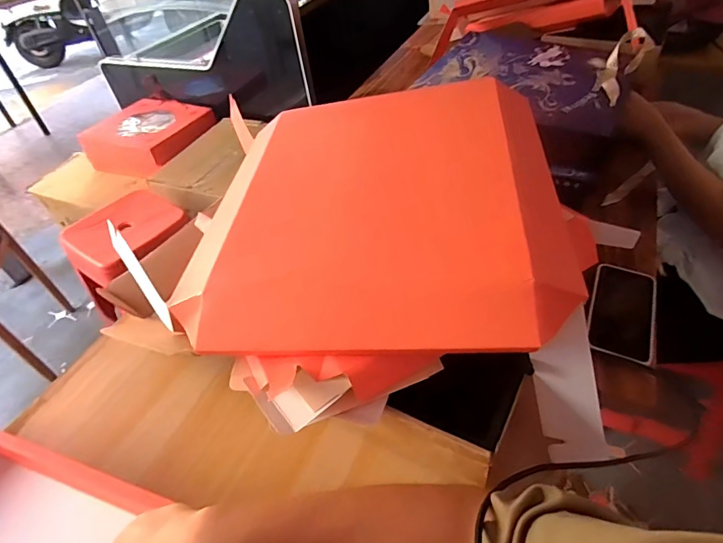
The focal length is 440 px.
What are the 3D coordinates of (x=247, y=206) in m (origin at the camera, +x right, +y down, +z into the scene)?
(-0.143, -0.082, 0.561)

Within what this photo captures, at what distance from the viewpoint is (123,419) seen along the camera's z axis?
1.889 feet

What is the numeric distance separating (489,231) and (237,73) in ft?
7.050

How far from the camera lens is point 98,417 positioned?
0.574 m

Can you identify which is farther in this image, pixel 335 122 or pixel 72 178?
pixel 72 178

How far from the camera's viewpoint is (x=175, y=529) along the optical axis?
36.8cm

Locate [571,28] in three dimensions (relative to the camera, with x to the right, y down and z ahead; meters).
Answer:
(0.511, -0.592, 1.051)

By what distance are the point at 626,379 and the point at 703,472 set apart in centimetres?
96.7

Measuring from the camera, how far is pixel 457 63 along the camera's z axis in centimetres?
89.4

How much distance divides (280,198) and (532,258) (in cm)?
32.5

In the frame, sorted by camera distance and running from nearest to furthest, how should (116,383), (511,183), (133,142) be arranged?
1. (511,183)
2. (116,383)
3. (133,142)

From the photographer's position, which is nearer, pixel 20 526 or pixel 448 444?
pixel 448 444

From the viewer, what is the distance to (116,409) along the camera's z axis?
58.5cm

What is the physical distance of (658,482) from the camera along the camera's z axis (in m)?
1.171

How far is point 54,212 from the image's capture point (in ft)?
6.118

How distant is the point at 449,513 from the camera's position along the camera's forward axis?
372 millimetres

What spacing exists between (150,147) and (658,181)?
1694mm

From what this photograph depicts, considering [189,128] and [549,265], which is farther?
[189,128]

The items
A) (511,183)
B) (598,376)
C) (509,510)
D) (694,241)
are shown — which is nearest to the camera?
(509,510)

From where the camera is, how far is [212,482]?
1.597 feet

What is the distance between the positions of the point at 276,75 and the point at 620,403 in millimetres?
2302

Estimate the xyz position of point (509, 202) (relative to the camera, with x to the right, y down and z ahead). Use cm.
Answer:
(15.6, -7.2, 46.0)

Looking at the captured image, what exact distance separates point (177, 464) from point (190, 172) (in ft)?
4.141
